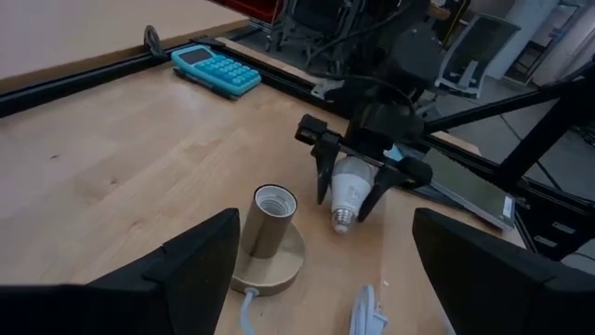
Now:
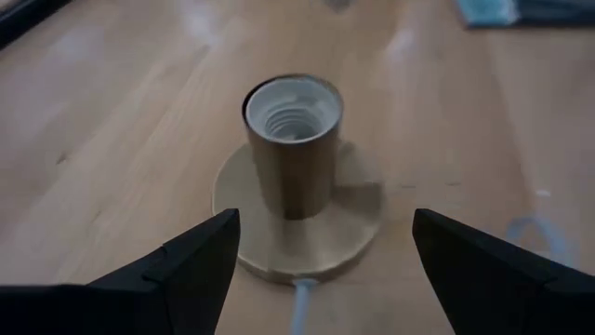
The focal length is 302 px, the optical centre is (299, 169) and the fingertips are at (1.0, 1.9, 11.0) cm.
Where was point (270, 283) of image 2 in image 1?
[230, 289]
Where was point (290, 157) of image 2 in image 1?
[267, 221]
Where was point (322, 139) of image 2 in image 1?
[283, 218]
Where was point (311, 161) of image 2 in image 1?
[275, 227]
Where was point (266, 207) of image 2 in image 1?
[241, 246]
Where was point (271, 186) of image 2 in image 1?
[250, 234]
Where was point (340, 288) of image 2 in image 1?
[269, 301]
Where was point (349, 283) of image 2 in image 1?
[274, 300]
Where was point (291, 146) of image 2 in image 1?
[269, 216]
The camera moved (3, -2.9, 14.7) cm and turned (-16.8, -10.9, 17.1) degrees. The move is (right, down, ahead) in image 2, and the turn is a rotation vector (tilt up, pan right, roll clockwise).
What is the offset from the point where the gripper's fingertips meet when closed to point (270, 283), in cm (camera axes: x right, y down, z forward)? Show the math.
Same point in image 1: (230, 289)
Lens distortion: small
Corrected for the turn = (230, 289) rotated by (16.8, 10.9, -17.1) degrees = (313, 200)
Disparity in y = 200 - 283 = -83 px
Pixels from centre = 200 - 169 = 31 px
Depth = (focal length * move down - pixels from centre * move ahead) / disparity = (302 * (-2.9) - 31 * 14.7) / (-83) = (-875.8 - 455.7) / (-83) = -1331.5 / (-83) = 16.0 cm
Right of the camera = (x - centre x) * depth / focal length = (270 - 299) * 16.0 / 302 = -1.5 cm
Down from the camera = (y - centre y) * depth / focal length = (283 - 169) * 16.0 / 302 = 6.0 cm
Offset = (right, down, depth) - fingertips = (-1.5, 6.0, 16.0) - (1.0, 1.9, 11.0) = (-2.5, 4.1, 5.0) cm
Between the fingers? no
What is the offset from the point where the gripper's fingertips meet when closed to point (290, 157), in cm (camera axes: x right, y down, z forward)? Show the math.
Same point in image 1: (267, 221)
Lens distortion: small
Corrected for the turn = (267, 221) rotated by (16.8, 10.9, -17.1) degrees = (328, 131)
Disparity in x = 328 - 290 = 38 px
Pixels from centre = 328 - 299 = 29 px
Depth = (focal length * move right - pixels from centre * move ahead) / disparity = (302 * 3 - 29 * 14.7) / 38 = (906 - 426.3) / 38 = 479.7 / 38 = 12.6 cm
Right of the camera = (x - centre x) * depth / focal length = (290 - 299) * 12.6 / 302 = -0.4 cm
Down from the camera = (y - centre y) * depth / focal length = (157 - 169) * 12.6 / 302 = -0.5 cm
Offset = (right, down, depth) - fingertips = (-0.4, -0.5, 12.6) - (1.0, 1.9, 11.0) = (-1.4, -2.4, 1.6) cm
Between the fingers? no
